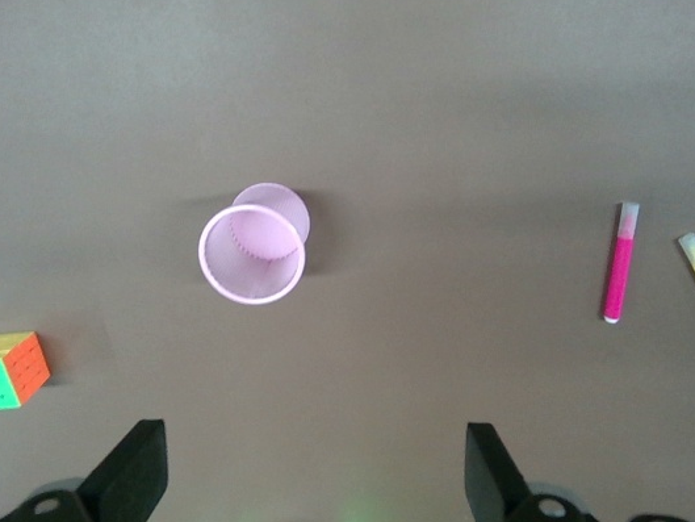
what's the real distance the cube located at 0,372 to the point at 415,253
44.6 centimetres

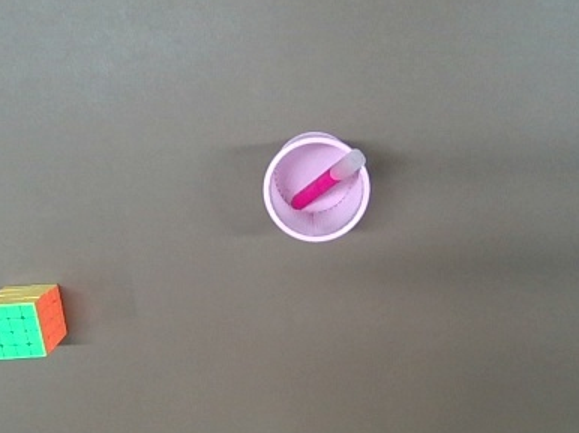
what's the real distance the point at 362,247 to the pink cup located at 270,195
14.5 centimetres

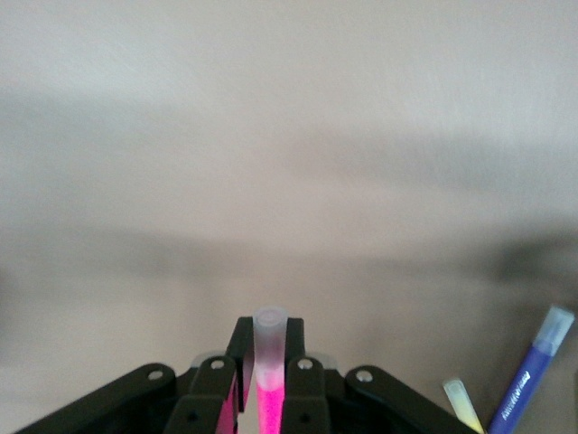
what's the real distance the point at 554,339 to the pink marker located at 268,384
24.2 centimetres

